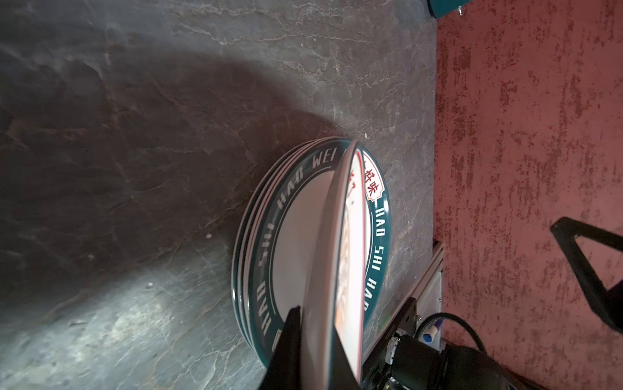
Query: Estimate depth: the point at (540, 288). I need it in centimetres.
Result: 45.1
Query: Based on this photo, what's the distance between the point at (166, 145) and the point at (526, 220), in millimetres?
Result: 612
